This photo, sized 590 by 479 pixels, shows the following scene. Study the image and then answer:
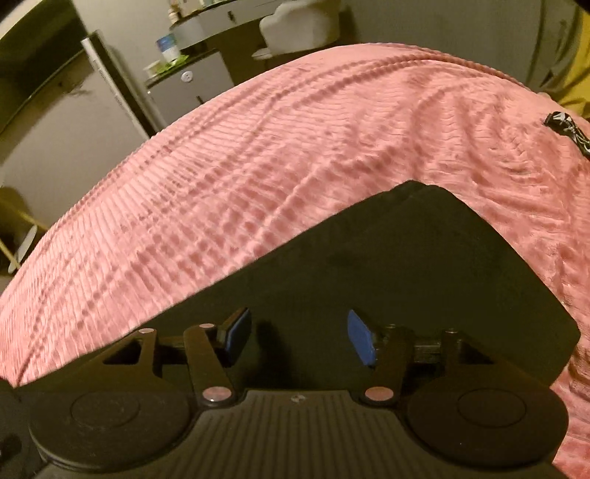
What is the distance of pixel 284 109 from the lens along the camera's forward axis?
359mm

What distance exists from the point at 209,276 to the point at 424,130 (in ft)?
0.850

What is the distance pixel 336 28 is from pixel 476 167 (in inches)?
54.38

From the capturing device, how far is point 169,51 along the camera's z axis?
1134 mm

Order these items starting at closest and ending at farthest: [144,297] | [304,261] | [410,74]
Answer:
[304,261], [144,297], [410,74]

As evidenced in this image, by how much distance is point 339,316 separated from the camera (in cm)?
16.1

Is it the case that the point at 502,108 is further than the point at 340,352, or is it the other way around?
the point at 502,108

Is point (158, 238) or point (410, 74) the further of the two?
point (410, 74)

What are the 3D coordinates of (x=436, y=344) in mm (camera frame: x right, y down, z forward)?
(46, 32, 79)

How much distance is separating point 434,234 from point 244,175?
7.90 inches

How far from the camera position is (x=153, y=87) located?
3.329 feet

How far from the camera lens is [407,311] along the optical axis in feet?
0.481

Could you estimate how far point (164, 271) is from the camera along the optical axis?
0.240 m

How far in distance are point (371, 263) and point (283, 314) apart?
0.065m

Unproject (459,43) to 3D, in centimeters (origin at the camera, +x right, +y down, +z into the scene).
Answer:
(69.4, -89.1, 77.8)

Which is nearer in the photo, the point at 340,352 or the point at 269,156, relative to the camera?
the point at 340,352

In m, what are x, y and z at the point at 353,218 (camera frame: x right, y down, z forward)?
(0.041, -0.023, 0.201)

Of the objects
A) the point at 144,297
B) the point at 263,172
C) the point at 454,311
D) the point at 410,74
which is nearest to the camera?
the point at 454,311

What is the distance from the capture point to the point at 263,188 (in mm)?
255

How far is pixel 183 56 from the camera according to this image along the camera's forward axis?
1.092m

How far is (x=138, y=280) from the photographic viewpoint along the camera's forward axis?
245 millimetres

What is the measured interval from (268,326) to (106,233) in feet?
0.947

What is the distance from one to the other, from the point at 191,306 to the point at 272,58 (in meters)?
1.483
